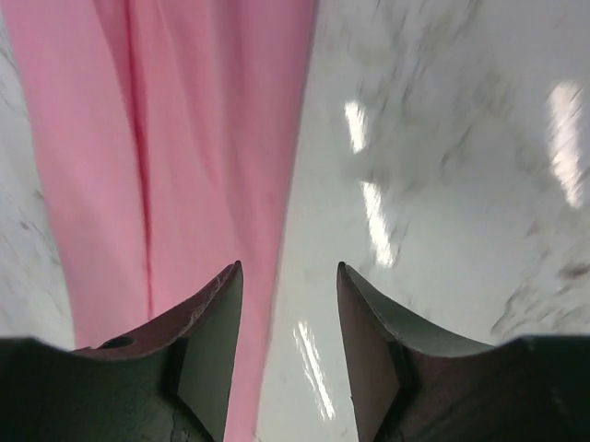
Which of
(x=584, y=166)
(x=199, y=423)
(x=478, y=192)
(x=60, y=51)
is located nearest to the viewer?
(x=199, y=423)

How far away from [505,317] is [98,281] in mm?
343

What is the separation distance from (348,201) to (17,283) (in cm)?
46.0

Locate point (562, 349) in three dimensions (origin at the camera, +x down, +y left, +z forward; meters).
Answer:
(0.012, -0.025, 0.033)

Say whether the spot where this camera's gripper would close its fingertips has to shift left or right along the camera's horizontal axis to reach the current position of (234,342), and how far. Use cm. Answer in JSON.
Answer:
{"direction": "left", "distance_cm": 1.9}

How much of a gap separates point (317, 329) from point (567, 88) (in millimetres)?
188

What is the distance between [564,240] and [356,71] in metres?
0.119

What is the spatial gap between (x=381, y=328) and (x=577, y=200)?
4.80 inches

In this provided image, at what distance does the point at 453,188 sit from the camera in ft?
0.549

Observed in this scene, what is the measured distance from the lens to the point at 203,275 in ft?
0.894

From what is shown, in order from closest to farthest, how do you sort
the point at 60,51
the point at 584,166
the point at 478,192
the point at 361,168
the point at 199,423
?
the point at 199,423 → the point at 584,166 → the point at 478,192 → the point at 361,168 → the point at 60,51

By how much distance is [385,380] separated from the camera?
7.2cm

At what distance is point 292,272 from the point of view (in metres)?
0.234

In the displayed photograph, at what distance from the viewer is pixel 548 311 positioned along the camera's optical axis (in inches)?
6.77

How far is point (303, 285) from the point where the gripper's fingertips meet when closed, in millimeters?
88

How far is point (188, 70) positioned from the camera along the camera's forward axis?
202mm

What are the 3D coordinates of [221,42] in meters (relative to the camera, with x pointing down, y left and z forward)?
(-0.093, 0.037, 0.186)

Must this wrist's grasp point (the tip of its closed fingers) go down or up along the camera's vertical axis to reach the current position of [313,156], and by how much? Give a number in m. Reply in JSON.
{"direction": "up", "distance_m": 0.056}

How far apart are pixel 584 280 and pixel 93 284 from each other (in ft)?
1.268

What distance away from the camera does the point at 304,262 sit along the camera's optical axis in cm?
22.6

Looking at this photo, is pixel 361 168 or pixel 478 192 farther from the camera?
pixel 361 168

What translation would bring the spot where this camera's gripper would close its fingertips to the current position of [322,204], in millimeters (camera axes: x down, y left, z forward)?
(-30, -18, 53)

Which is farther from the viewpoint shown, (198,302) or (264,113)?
(264,113)

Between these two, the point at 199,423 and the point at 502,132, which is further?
the point at 502,132

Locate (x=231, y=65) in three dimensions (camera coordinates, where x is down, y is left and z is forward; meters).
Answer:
(-0.083, 0.032, 0.189)

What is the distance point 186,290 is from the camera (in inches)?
11.34

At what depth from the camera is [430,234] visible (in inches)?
7.15
